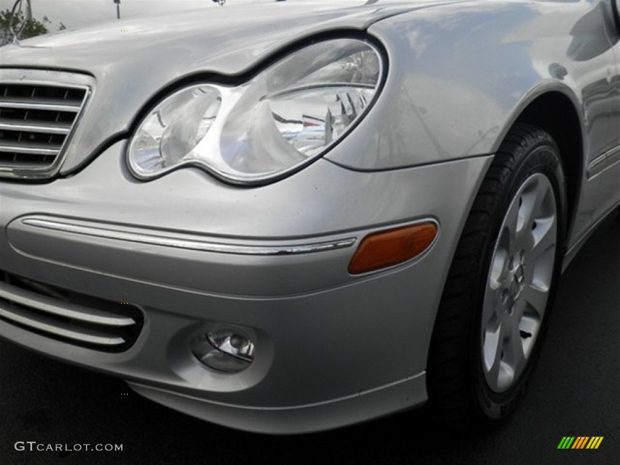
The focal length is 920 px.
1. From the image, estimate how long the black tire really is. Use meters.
Approximately 0.62 metres.
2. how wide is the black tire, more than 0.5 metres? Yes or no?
No
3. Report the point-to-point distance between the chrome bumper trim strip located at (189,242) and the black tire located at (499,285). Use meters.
Somewhere around 0.67 metres.
